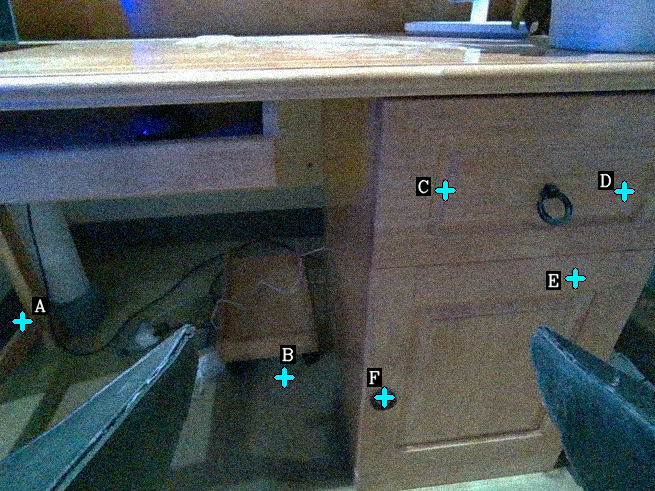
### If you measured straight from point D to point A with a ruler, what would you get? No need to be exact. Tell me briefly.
About 1.43 m.

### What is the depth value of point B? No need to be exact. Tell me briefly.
It's 1.06 m away.

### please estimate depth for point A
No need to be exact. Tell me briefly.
Somewhere near 1.16 m.

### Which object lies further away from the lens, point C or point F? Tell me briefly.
Point F is the more distant one.

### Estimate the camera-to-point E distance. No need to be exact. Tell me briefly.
0.54 m or so.

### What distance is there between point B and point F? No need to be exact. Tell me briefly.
I'd say 0.50 m.

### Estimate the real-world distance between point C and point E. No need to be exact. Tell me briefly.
Just about 0.25 m.

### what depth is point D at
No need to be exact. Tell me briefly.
Maybe 0.47 m.

